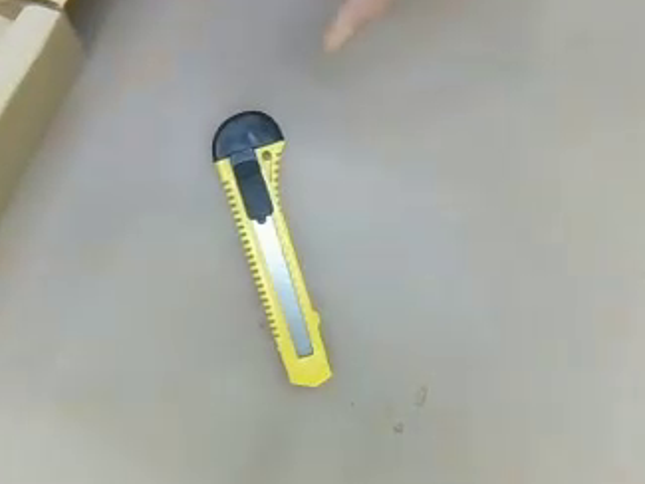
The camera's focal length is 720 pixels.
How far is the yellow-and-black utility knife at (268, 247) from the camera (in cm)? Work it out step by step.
Real size ≈ 14.6 cm
Endpoints: (241, 112), (297, 386)
Apparent size = √((297 − 241)² + (386 − 112)²) = 280 px
Depth = focal length × real size / apparent size = 720 × 14.6 / 280 = 37.5 cm
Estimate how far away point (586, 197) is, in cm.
38.5
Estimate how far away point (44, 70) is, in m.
0.293
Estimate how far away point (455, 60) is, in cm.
36.8
